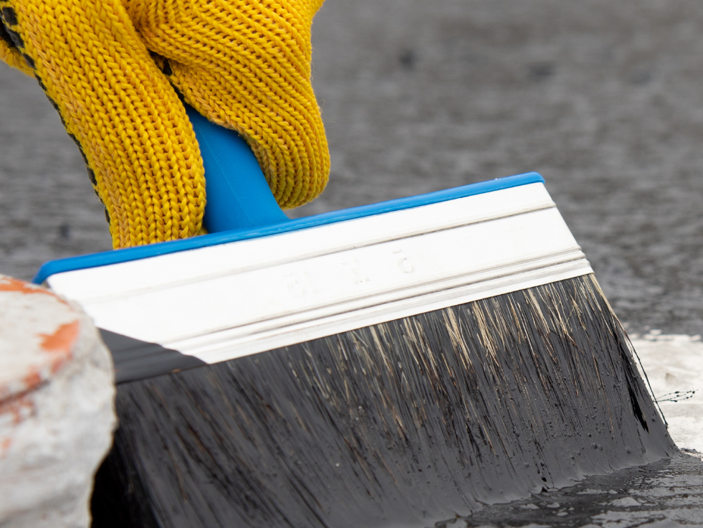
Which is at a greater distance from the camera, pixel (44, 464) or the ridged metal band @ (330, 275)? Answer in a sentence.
The ridged metal band @ (330, 275) lies farther out.
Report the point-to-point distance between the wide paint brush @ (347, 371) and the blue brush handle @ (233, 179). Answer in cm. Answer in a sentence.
It comes to 7.1 cm.
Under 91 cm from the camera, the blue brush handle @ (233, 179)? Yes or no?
Yes
